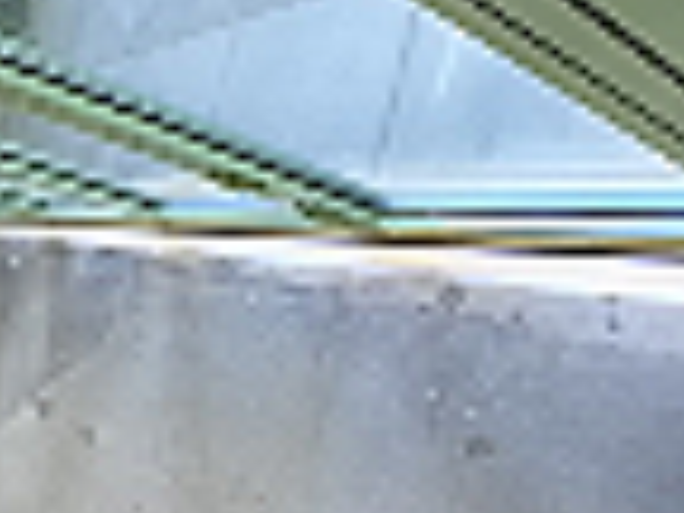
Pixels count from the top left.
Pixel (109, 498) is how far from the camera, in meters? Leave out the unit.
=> 2.6
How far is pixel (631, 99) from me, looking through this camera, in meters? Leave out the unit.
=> 0.8
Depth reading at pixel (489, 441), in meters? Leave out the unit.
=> 1.4
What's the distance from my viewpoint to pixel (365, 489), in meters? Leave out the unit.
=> 1.7
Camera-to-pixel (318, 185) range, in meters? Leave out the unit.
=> 1.7
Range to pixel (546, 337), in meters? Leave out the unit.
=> 1.4
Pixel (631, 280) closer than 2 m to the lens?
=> Yes.
